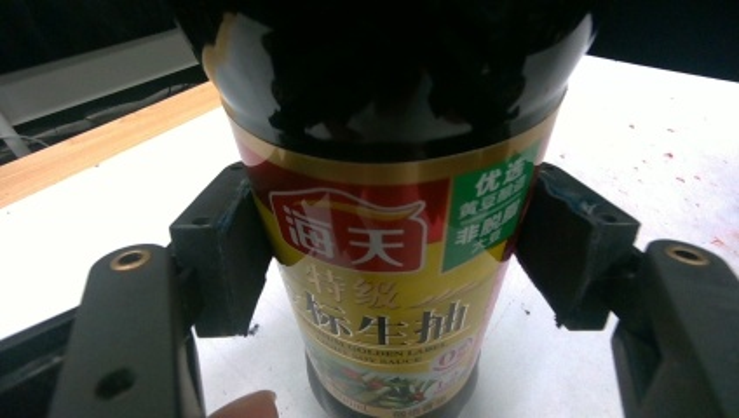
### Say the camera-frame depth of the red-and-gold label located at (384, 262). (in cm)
approx. 8.1cm

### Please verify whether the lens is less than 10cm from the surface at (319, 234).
yep

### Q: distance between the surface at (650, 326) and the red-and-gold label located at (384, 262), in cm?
approx. 5.2cm

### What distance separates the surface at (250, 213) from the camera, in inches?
approx. 3.4in

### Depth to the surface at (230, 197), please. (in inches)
approx. 3.3in

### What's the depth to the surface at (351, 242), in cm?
approx. 7.9cm

